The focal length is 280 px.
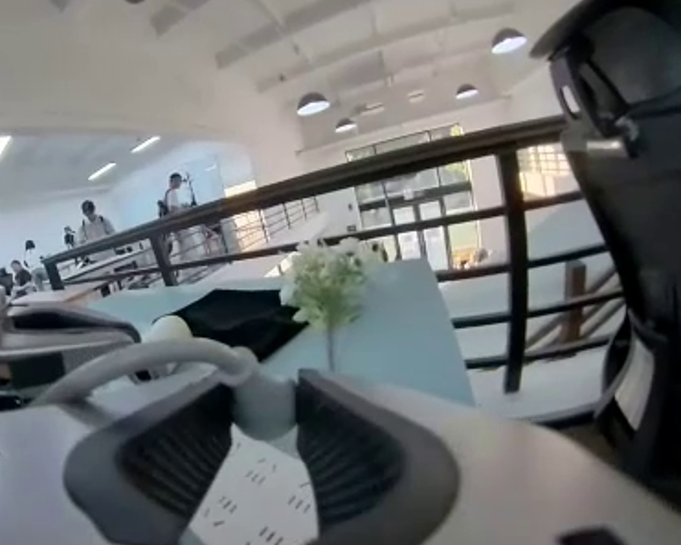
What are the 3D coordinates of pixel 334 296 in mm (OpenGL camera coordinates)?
(-9, -41, -477)

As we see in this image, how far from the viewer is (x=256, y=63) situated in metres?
3.90

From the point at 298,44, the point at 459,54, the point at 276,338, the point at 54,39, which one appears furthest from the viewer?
the point at 459,54

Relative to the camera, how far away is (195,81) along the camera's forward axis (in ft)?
10.88

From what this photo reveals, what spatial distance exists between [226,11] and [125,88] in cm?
176.5

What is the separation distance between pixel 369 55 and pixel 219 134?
11.480ft

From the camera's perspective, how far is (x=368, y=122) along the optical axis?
5.73 meters

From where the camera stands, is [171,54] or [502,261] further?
[171,54]

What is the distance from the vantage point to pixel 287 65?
4283 mm

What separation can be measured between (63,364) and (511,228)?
38.46 inches

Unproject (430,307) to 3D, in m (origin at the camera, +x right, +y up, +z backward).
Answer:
(0.145, -0.057, -0.458)

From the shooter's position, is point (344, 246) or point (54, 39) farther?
point (54, 39)

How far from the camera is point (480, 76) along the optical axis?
16.676 ft

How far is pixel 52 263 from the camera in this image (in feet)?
4.51

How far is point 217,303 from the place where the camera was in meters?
0.61

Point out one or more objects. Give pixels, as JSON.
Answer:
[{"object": "plug", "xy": [257, 395]}]

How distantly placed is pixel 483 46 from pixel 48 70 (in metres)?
7.40

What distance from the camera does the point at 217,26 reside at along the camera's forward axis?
2.73 meters
